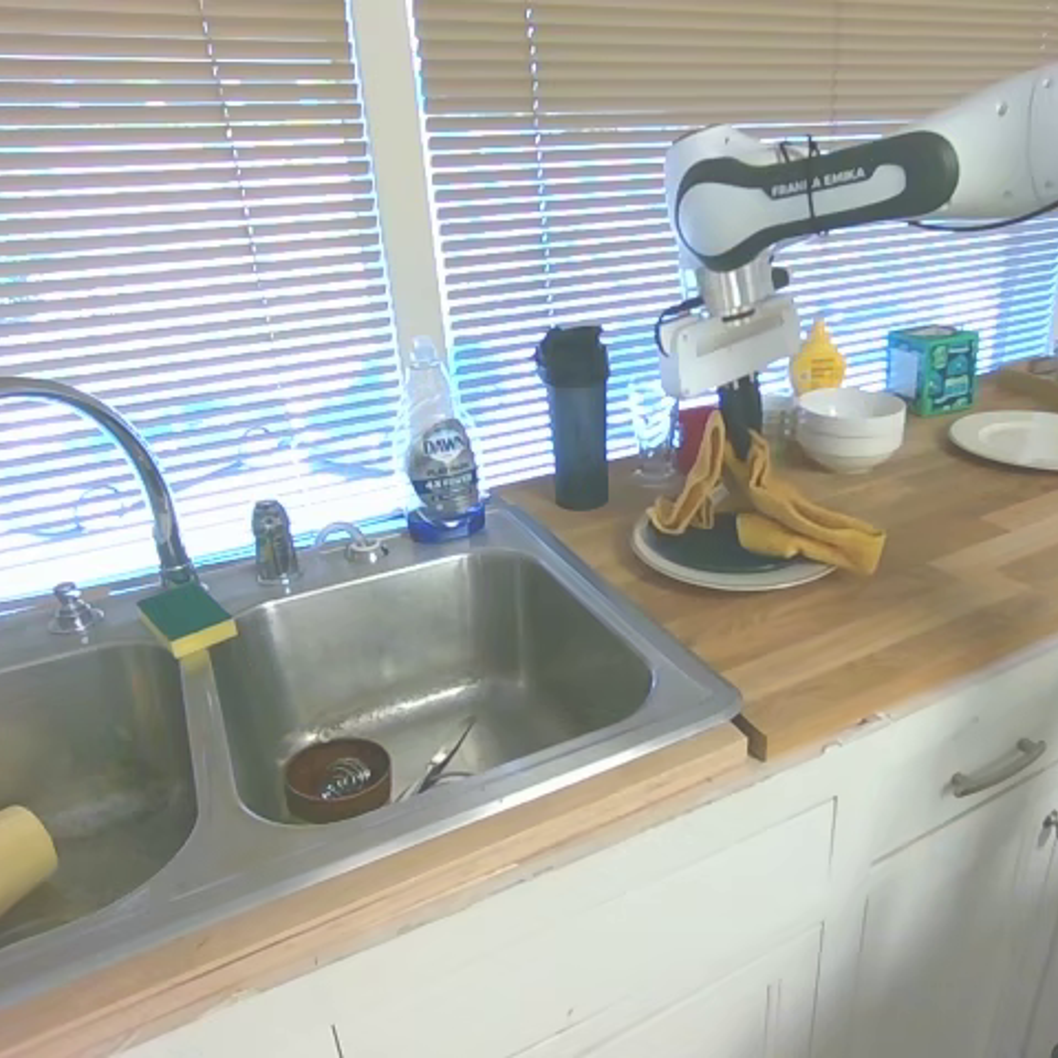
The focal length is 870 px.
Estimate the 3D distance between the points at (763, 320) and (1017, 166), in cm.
35.1
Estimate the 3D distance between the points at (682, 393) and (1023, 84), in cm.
40.3
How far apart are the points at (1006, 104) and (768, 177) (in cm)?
18.6
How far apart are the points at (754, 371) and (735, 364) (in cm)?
3.5
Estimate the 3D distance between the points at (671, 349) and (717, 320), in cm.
6.5
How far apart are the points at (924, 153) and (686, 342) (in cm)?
30.5
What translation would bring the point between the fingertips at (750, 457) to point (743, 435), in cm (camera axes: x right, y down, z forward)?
-1.1, -2.3, -2.5
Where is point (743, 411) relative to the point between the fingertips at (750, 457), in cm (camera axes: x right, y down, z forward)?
-1.2, -4.9, -3.5
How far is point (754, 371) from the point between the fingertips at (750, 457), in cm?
10.2
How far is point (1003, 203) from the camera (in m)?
0.683
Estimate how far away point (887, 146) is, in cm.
68.0
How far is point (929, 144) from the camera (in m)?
0.664
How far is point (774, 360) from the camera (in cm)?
99.4
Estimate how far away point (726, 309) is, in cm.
91.6
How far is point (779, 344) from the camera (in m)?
0.994
